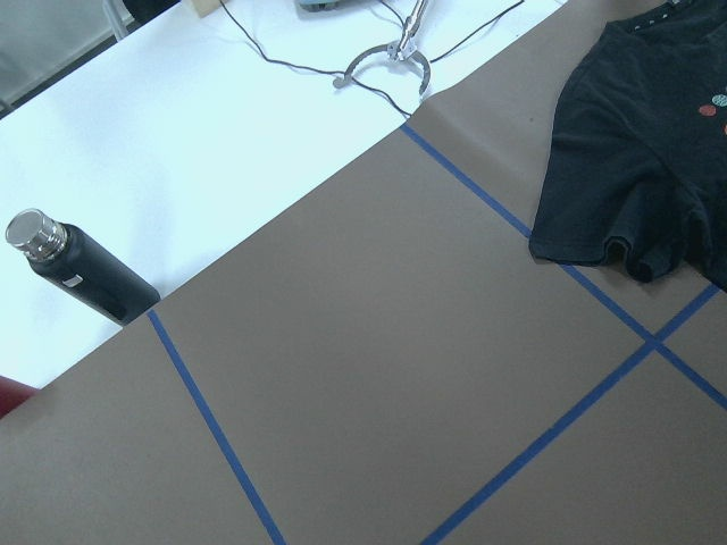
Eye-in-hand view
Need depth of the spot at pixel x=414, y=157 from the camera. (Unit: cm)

67.9 centimetres

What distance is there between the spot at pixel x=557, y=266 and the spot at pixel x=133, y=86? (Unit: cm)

86.4 centimetres

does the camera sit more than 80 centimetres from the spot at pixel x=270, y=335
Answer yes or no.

no

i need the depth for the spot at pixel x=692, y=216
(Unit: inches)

21.5 inches

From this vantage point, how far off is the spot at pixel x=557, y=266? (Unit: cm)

57.6 centimetres

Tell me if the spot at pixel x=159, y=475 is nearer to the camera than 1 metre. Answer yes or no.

yes

